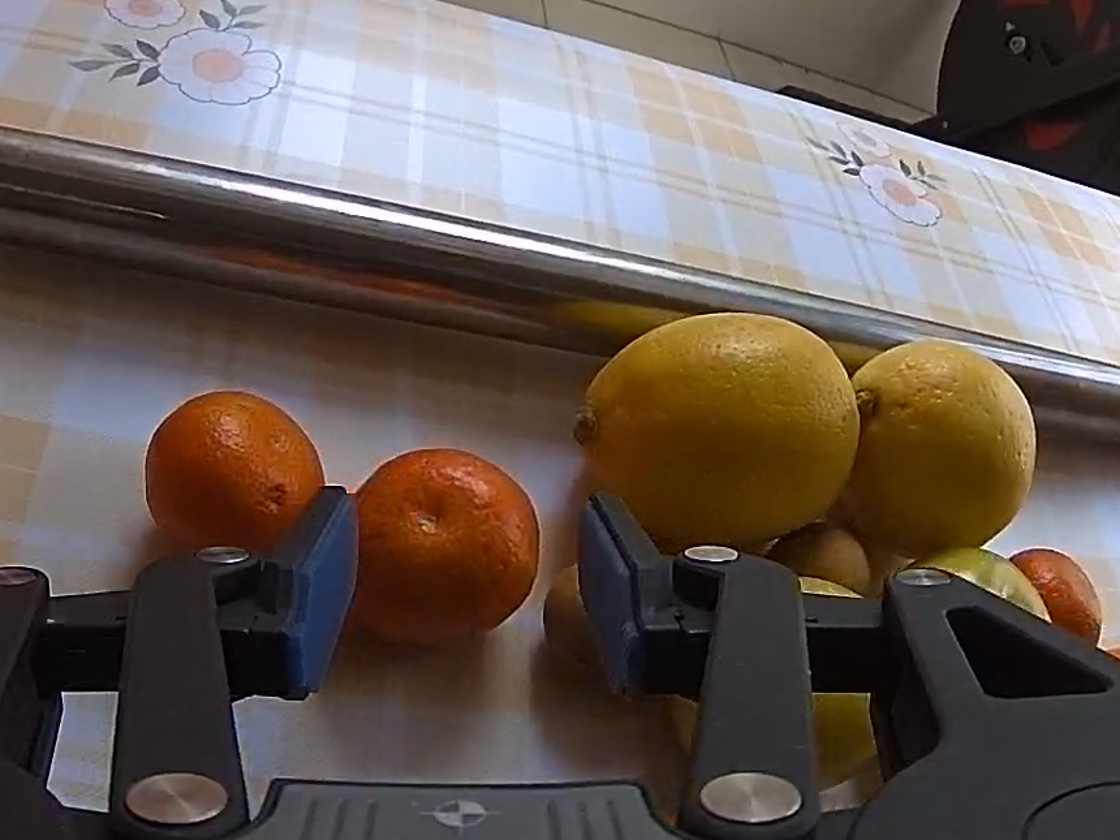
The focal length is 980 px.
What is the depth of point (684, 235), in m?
0.308
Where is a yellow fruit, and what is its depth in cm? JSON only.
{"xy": [723, 421], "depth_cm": 19.6}
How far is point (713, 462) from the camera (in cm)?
19.7
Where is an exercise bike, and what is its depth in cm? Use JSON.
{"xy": [1099, 61], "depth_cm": 97.3}
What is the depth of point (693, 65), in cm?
139.4
